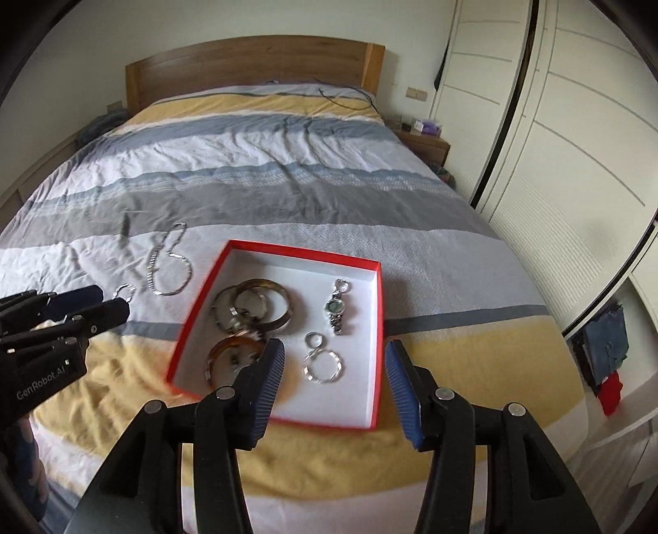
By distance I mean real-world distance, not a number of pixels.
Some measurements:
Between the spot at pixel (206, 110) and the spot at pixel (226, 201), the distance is 100.8 cm.
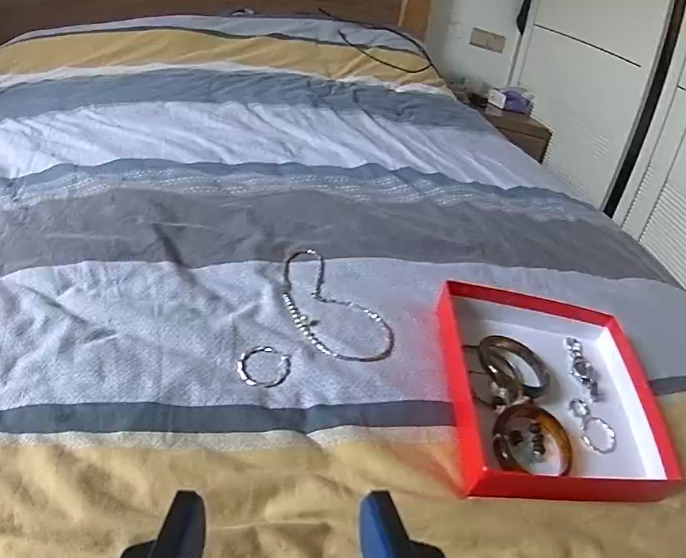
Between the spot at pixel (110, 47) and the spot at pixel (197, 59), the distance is 26.4 cm.
